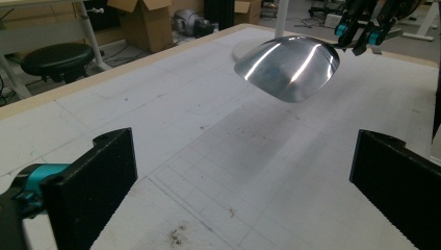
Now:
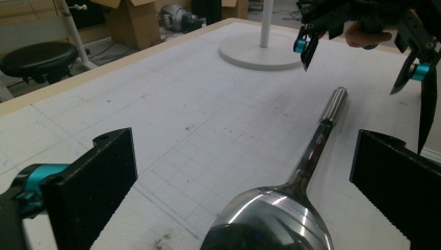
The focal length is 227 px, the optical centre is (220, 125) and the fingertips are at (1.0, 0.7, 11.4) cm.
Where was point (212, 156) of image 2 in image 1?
[226, 155]
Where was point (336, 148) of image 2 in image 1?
[347, 151]
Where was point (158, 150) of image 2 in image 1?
[174, 147]
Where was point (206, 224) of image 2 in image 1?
[219, 218]
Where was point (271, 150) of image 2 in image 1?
[283, 151]
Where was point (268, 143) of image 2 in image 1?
[280, 144]
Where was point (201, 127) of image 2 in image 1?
[214, 127]
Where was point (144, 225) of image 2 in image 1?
[160, 216]
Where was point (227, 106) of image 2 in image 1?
[240, 108]
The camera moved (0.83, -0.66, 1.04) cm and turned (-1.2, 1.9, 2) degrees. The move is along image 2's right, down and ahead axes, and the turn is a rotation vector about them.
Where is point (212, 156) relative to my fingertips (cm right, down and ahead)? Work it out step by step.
Match in image 1: (226, 155)
Lens distortion: small
Without the rotation = (226, 155) rotated by (1.2, -1.9, -2) degrees = (219, 150)
Shift in x = 219 - 212 = 7 px, too small to triangulate
Estimated depth ≈ 27.5 cm
Right of the camera = (x - centre x) * depth / focal length = (212 - 220) * 27.5 / 227 = -1.0 cm
Down from the camera = (y - centre y) * depth / focal length = (156 - 125) * 27.5 / 227 = 3.8 cm
Offset = (right, down, depth) - fingertips = (-1.0, 3.8, 27.5) - (1.0, 0.7, 11.4) = (-2.0, 3.1, 16.1) cm
Between the fingers? no
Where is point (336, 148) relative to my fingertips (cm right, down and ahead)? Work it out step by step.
Match in image 1: (347, 151)
Lens distortion: small
Without the rotation = (347, 151) rotated by (1.2, -1.9, -2) degrees = (338, 142)
Shift in y = 142 - 148 = -6 px, too small to triangulate
Estimated depth ≈ 28.5 cm
Right of the camera ≈ 14.7 cm
Down from the camera ≈ 3.0 cm
Offset = (right, down, depth) - fingertips = (14.7, 3.0, 28.5) - (1.0, 0.7, 11.4) = (13.7, 2.3, 17.1) cm
Between the fingers? no
